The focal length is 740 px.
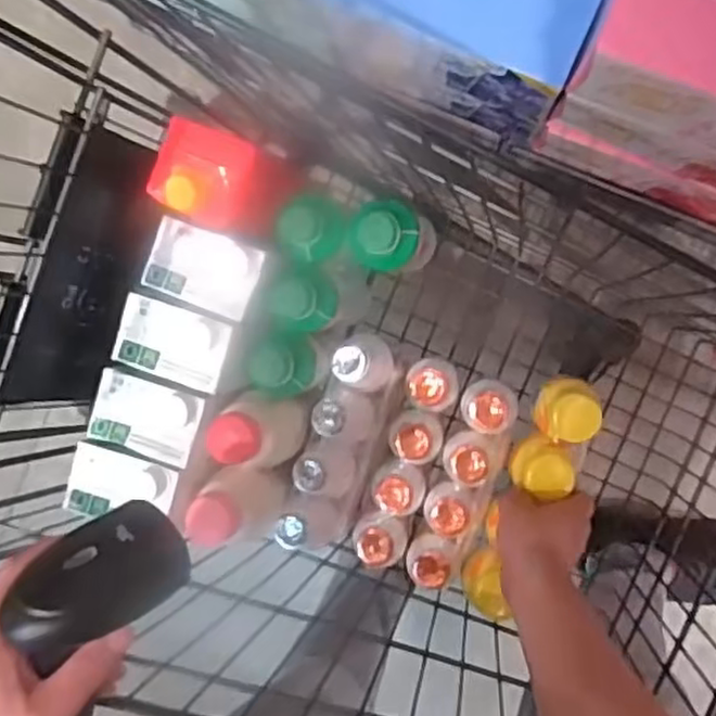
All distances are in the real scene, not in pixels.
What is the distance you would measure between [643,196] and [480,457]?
0.513m

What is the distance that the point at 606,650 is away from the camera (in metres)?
0.476

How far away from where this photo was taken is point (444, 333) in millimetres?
746

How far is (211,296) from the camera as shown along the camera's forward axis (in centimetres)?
59.1

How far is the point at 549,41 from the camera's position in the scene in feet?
2.244

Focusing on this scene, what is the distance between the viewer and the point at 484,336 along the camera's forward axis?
0.737 meters

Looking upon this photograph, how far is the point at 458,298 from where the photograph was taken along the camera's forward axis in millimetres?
737

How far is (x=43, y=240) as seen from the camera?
1.758 ft

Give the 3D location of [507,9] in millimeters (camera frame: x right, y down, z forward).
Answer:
(141, -331, 690)

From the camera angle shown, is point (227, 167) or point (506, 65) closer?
point (227, 167)

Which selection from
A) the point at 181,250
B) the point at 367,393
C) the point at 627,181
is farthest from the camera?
the point at 627,181

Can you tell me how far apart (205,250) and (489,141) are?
55.6cm

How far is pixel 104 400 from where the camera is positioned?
2.011ft

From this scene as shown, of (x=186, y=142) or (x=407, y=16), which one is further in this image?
(x=407, y=16)

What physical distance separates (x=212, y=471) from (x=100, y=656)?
0.269 m

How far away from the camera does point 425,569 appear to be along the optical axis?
0.679 metres

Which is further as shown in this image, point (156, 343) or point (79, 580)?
point (156, 343)

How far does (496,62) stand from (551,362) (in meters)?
0.296

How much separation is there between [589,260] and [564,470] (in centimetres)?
55.1

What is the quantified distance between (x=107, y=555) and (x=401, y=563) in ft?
1.218

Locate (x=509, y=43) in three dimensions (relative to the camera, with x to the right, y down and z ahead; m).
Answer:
(0.144, -0.300, 0.697)

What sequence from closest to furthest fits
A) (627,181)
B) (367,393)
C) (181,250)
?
1. (181,250)
2. (367,393)
3. (627,181)

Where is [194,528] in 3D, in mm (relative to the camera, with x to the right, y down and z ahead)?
(-130, 135, 599)
